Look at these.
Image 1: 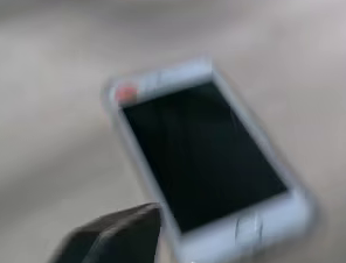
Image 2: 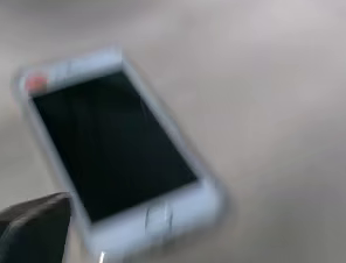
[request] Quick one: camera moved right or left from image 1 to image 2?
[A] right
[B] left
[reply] [A] right
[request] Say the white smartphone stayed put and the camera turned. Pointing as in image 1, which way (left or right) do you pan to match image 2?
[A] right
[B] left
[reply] [A] right
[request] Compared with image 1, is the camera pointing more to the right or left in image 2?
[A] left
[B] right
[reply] [B] right
